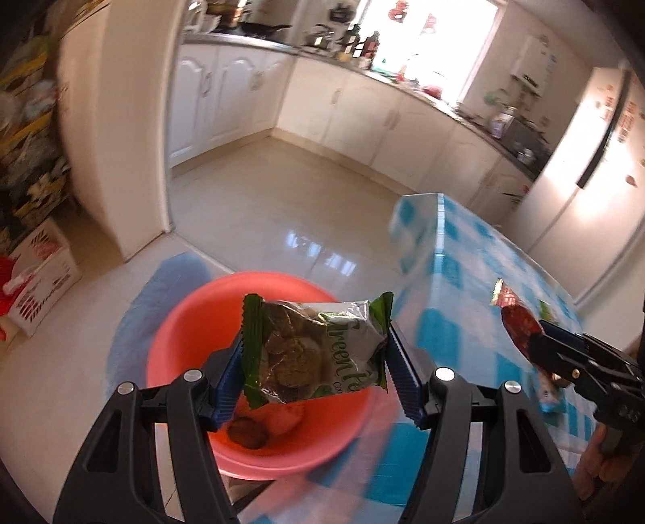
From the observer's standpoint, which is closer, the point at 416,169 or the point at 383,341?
the point at 383,341

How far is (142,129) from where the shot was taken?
1.690 feet

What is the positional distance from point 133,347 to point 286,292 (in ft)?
0.625

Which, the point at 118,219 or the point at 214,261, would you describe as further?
the point at 214,261

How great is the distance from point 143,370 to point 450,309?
12.87 inches

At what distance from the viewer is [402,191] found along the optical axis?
1.762 meters

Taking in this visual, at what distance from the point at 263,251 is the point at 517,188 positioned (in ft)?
5.847

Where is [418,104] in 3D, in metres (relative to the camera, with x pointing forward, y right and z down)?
(1.312, 0.660, -1.063)

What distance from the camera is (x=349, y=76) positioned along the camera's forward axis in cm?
134.7

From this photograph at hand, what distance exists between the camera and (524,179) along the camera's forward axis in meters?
1.257

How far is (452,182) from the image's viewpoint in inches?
61.15

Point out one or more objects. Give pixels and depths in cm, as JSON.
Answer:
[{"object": "green packet", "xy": [316, 348], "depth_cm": 9.4}]

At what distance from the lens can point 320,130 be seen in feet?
5.533

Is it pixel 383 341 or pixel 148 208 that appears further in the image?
pixel 148 208

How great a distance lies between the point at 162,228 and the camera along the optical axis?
85.7 centimetres

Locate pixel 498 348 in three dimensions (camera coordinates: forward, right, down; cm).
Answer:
(20.5, 19.3, 9.3)

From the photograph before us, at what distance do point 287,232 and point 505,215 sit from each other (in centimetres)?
162.4

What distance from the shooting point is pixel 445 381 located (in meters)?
0.067
